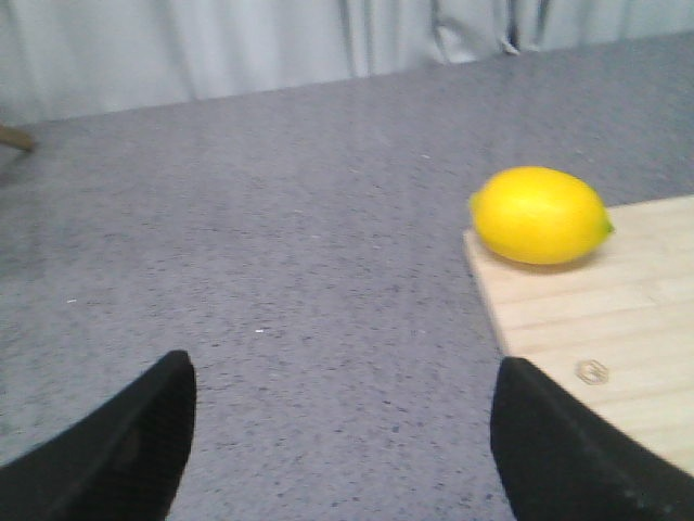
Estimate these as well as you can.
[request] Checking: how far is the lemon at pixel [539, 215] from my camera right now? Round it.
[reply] 34 centimeters.
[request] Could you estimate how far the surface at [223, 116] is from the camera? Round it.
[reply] 62 centimeters.
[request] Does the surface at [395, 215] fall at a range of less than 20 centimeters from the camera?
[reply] No.
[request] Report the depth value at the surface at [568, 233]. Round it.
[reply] 34 centimeters.
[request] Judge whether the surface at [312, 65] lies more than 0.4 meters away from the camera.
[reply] Yes.
